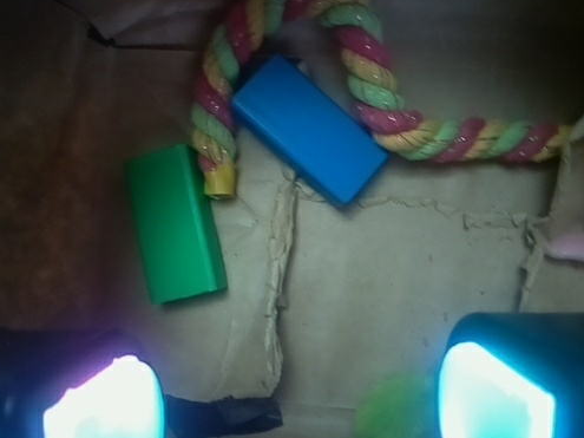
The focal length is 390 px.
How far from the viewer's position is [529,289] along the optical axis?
16.2cm

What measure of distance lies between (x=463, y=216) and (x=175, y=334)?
0.445 ft

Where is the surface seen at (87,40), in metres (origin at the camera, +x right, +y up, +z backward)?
(-0.084, 0.074, -0.154)

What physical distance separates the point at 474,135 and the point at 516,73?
1.66 inches

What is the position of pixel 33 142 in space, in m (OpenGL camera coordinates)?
(-0.101, 0.030, -0.146)

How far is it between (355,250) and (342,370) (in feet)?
0.169

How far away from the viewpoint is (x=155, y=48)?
18.0cm

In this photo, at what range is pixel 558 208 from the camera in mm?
152

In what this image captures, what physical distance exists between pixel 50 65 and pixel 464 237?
0.181 metres

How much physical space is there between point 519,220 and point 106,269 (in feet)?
0.602

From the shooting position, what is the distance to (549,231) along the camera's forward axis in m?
0.158

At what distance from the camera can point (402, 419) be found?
0.135 metres

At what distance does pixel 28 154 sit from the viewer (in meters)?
0.145

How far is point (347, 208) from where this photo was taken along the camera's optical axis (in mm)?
173

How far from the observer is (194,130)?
163 mm

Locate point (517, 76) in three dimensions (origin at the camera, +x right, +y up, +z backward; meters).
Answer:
(0.100, 0.063, -0.169)

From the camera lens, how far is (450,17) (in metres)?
0.163
